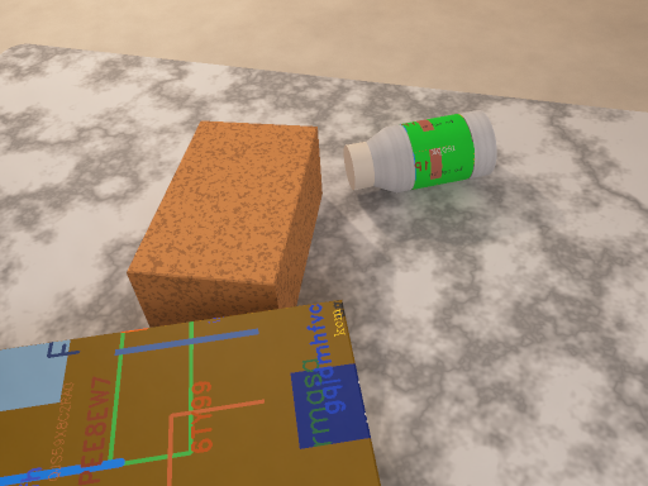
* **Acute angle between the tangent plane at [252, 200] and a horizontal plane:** 0 deg
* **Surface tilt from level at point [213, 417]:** 0 deg
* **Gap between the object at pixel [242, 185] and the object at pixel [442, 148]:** 0.7 inches
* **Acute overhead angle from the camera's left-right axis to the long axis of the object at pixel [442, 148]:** 13 deg
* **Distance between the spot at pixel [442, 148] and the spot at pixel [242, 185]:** 5.2 inches
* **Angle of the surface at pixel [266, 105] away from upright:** 90 deg
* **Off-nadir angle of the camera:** 44 deg
